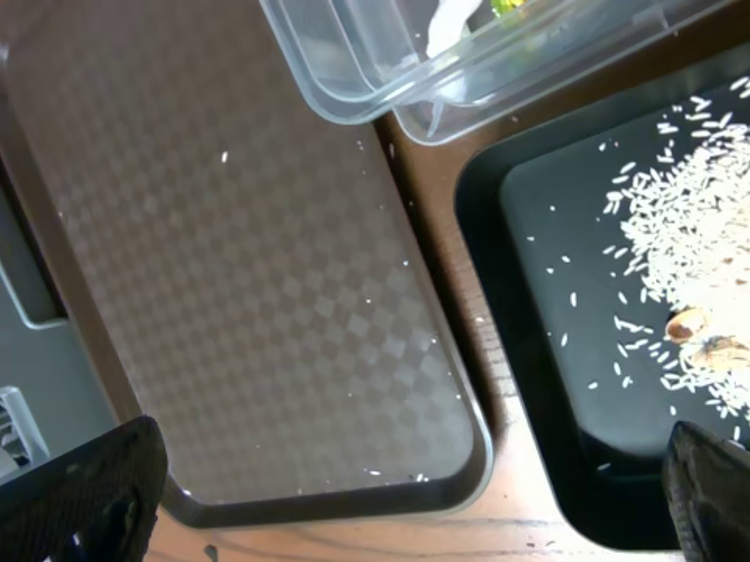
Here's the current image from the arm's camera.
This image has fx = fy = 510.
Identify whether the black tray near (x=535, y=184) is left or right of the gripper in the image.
Right
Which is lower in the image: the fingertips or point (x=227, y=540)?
Point (x=227, y=540)
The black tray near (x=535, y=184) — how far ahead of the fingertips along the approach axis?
16.0 cm
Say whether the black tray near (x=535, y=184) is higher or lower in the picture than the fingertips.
Higher
